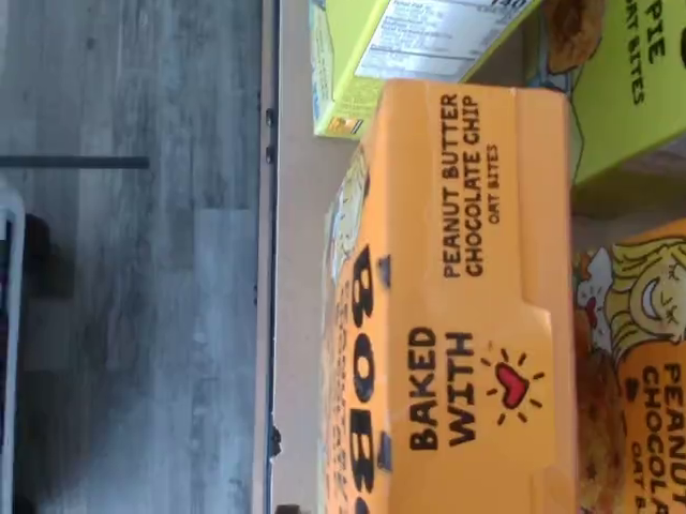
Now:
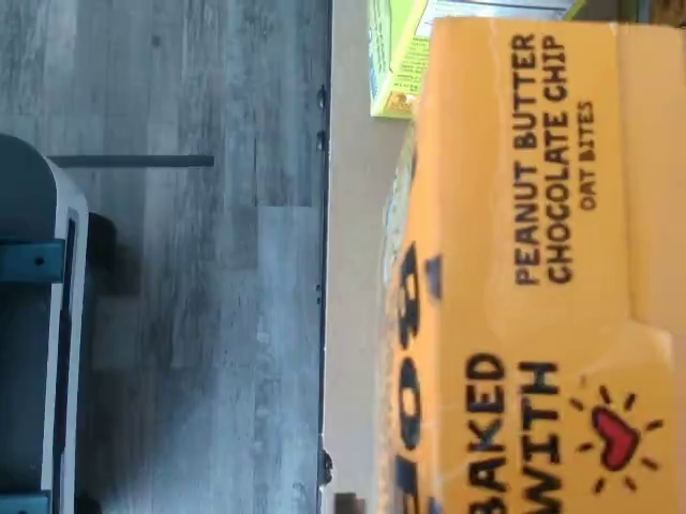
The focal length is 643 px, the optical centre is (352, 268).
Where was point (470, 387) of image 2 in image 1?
[411, 351]
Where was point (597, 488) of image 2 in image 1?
[499, 421]
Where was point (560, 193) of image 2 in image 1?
[474, 211]
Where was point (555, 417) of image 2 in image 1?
[471, 371]
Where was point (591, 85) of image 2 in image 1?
[496, 133]
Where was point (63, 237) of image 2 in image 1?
[3, 238]
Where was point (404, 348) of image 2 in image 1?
[358, 327]
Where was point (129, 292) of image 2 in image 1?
[62, 294]
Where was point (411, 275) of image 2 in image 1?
[365, 270]
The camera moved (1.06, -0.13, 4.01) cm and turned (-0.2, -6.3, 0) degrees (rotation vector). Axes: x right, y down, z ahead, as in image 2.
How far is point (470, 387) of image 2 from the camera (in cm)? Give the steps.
Same point in image 1: (411, 351)
Lens distortion: small
Corrected for the turn = (411, 351) rotated by (0.2, 6.3, 0) degrees = (483, 350)
Disparity in y = 350 − 387 = -37 px
Pixels from centre = 350 − 268 = 82 px
Depth = (focal length × move down − pixels from centre × move ahead) ÷ disparity = (643 × (-0.13) − 82 × 4.01) ÷ (-37) = (-83.59 − 328.82) ÷ (-37) = -412.41 ÷ (-37) = 11.1 cm
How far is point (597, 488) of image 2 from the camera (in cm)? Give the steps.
Same point in image 1: (499, 421)
Lens distortion: small
Corrected for the turn = (499, 421) rotated by (0.2, 6.3, 0) degrees = (575, 423)
Disparity in y = 423 − 488 = -65 px
Pixels from centre = 423 − 268 = 155 px
Depth = (focal length × move down − pixels from centre × move ahead) ÷ disparity = (643 × (-0.13) − 155 × 4.01) ÷ (-65) = (-83.59 − 621.55) ÷ (-65) = -705.14 ÷ (-65) = 10.8 cm
